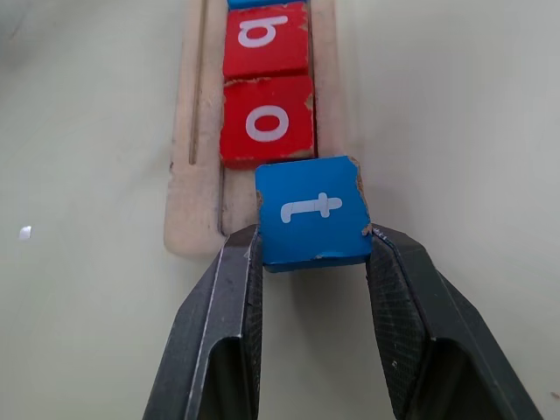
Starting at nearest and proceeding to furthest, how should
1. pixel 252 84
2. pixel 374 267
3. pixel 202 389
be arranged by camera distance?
1. pixel 202 389
2. pixel 374 267
3. pixel 252 84

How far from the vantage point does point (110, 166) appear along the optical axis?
0.13 meters

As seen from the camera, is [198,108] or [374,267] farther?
[198,108]

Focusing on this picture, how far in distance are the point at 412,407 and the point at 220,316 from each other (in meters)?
0.04

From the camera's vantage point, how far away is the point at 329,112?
0.383 feet

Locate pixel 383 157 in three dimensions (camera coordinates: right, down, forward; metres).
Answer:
(0.036, -0.017, 0.116)

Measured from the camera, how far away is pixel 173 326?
6.2 centimetres

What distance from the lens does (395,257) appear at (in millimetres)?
74

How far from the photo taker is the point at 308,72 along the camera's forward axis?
12.0 centimetres

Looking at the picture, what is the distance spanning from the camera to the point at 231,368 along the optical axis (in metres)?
0.06

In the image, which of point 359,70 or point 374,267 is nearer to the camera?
point 374,267

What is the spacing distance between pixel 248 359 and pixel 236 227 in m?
0.05

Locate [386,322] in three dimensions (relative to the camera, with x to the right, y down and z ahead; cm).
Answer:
(2.4, 2.5, 7.5)

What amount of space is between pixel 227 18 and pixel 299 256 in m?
0.10

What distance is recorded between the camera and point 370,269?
0.09 metres

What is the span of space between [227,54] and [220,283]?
3.49 inches

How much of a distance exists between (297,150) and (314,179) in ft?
0.05

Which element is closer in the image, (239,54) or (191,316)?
(191,316)

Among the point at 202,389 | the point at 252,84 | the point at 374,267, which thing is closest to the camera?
the point at 202,389

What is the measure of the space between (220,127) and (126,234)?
0.05 meters

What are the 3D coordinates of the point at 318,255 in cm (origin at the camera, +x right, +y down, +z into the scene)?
(1.1, 1.2, 8.9)

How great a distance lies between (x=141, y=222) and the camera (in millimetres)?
116

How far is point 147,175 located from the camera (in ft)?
0.40
